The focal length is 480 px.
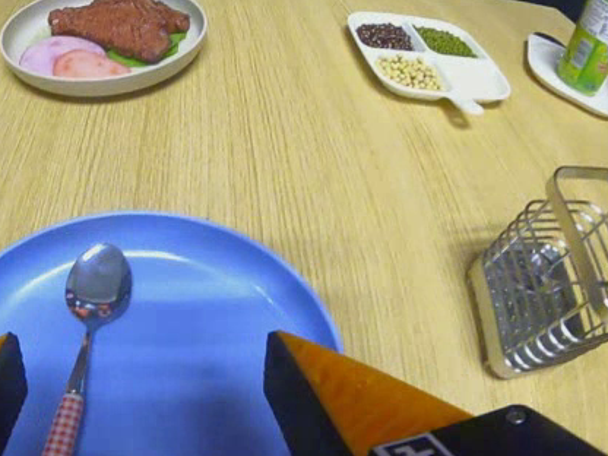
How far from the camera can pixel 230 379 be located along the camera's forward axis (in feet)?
0.758

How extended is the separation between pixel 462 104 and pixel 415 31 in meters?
0.139

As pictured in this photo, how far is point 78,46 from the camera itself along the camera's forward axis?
14.19 inches

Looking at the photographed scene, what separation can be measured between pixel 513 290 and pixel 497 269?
19 mm

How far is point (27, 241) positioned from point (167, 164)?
12.5 cm

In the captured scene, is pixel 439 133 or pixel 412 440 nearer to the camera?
pixel 412 440

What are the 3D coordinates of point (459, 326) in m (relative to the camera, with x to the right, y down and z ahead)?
(0.099, 0.071, 0.281)

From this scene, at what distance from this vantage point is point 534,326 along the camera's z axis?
23.2 centimetres

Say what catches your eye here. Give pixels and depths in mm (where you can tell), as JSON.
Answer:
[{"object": "green bottle", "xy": [597, 25]}, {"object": "divided white dish", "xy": [426, 54], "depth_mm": 437}, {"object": "blue plate", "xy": [208, 310], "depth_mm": 251}, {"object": "small white saucer", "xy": [594, 103]}]

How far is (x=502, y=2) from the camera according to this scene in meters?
0.624

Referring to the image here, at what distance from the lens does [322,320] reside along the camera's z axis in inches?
9.39

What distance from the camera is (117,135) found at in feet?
1.067

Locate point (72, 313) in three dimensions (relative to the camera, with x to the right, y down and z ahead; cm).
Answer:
(-11.7, 5.5, 22.8)

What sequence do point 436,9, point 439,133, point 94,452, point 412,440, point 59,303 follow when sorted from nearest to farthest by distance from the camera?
point 412,440 → point 94,452 → point 59,303 → point 439,133 → point 436,9

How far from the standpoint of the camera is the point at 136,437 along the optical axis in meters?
0.202

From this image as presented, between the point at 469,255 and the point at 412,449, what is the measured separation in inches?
9.82

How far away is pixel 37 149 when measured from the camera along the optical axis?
301 millimetres

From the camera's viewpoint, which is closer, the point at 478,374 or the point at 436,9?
the point at 478,374
